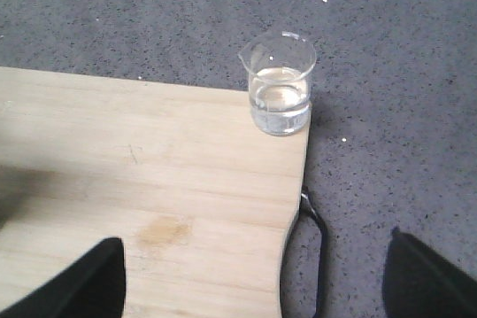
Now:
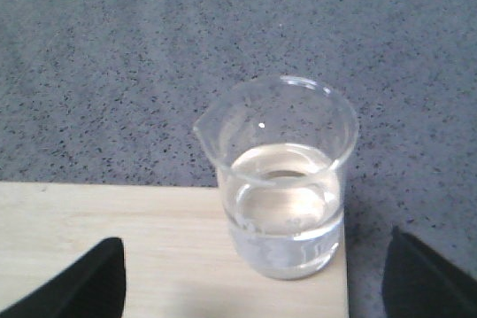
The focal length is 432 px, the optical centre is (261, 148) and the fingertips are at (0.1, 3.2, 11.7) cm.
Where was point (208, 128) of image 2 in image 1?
[245, 55]
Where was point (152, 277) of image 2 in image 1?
[210, 130]
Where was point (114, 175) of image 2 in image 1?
[181, 81]
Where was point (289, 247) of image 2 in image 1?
[280, 119]
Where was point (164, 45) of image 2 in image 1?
out of view
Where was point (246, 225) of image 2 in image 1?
[260, 104]
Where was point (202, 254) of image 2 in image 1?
[235, 122]
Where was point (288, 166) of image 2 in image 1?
[284, 78]
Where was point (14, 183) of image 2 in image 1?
[127, 80]
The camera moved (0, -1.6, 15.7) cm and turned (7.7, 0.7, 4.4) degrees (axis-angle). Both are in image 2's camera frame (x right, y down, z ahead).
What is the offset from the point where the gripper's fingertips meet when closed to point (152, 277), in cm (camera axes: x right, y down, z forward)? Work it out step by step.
In image 1: (210, 130)
Lens distortion: small
Corrected for the turn = (210, 130) rotated by (-7.7, -0.7, -4.4) degrees = (205, 192)
Parallax in y = 192 − 277 = -85 px
Pixels from centre = 192 − 148 = 44 px
Depth = (focal length × move down − pixels from centre × move ahead) / parallax = (432 × (-1.6) − 44 × 15.7) / (-85) = (-691.2 − 690.8) / (-85) = -1382 / (-85) = 16.3 cm
Right of the camera = (x − centre x) × depth / focal length = (152 − 261) × 16.3 / 432 = -4.1 cm
Down from the camera = (y − centre y) × depth / focal length = (277 − 148) × 16.3 / 432 = 4.9 cm
Offset = (right, down, depth) − fingertips = (-4.1, 4.9, 16.3) − (0.1, 3.2, 11.7) = (-4.2, 1.7, 4.6) cm
Between the fingers? no
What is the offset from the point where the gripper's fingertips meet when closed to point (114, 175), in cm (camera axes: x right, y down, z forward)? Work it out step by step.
In image 1: (181, 81)
Lens distortion: small
Corrected for the turn = (181, 81) rotated by (-7.7, -0.7, -4.4) degrees = (174, 146)
Parallax in x = 174 − 114 = 60 px
Pixels from centre = 174 − 261 = -87 px
Depth = (focal length × move right − pixels from centre × move ahead) / parallax = (432 × 0 − (-87) × 15.7) / 60 = (0 − (-1365.9)) / 60 = 1365.9 / 60 = 22.8 cm
Right of the camera = (x − centre x) × depth / focal length = (114 − 261) × 22.8 / 432 = -7.8 cm
Down from the camera = (y − centre y) × depth / focal length = (175 − 148) × 22.8 / 432 = 1.4 cm
Offset = (right, down, depth) − fingertips = (-7.8, 1.4, 22.8) − (0.1, 3.2, 11.7) = (-7.9, -1.8, 11.1) cm
Between the fingers? no
